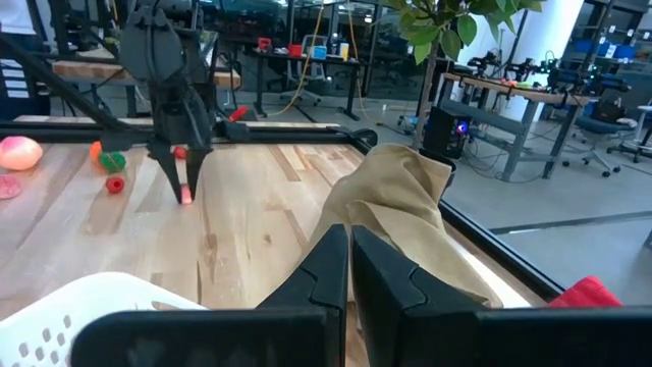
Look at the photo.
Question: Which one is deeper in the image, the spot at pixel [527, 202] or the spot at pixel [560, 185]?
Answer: The spot at pixel [560, 185].

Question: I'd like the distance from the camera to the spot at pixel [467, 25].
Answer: Approx. 0.321 metres.

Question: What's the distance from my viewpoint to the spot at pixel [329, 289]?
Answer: Approx. 0.065 metres.

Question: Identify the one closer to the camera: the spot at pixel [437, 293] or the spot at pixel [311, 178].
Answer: The spot at pixel [437, 293].

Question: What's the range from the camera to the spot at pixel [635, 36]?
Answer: Approx. 3.993 metres.

